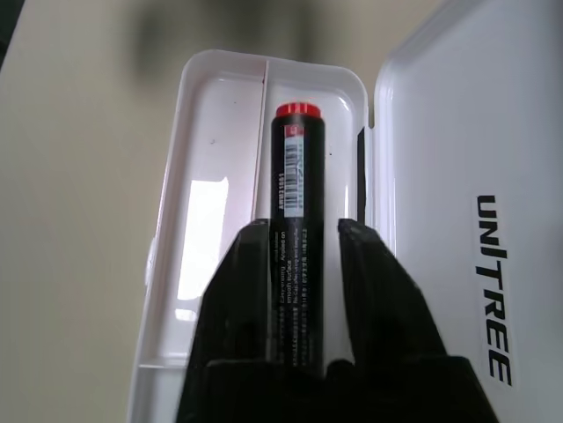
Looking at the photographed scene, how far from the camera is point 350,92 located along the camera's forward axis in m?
0.174

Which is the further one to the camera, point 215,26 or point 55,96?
point 215,26

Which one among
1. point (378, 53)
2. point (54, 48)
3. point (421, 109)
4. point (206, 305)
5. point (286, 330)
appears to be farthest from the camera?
point (378, 53)

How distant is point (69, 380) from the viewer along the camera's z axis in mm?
128

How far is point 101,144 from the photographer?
0.501 ft

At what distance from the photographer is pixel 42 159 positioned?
14.8 centimetres

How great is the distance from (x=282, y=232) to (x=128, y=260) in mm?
68

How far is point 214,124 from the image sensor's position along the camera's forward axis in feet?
0.528

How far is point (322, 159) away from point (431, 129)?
44mm

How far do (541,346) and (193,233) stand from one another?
0.119 m

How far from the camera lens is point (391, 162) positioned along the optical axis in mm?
149

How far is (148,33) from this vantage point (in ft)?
0.558

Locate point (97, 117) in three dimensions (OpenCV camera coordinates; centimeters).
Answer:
(-8.1, -4.2, 15.6)

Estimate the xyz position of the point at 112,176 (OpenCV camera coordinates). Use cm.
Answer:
(-7.1, -1.5, 15.0)

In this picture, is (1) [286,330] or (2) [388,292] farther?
(1) [286,330]

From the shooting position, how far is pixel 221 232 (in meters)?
0.148

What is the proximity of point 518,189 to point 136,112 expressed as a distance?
0.150 m

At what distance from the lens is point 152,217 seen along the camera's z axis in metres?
0.147

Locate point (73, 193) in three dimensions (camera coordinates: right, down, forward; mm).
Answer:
(-86, -7, 146)

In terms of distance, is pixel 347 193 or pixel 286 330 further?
pixel 347 193

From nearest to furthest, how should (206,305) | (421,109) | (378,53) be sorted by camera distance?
(206,305)
(421,109)
(378,53)

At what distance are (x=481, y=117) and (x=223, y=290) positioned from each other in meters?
0.094

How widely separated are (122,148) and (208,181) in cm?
4.1
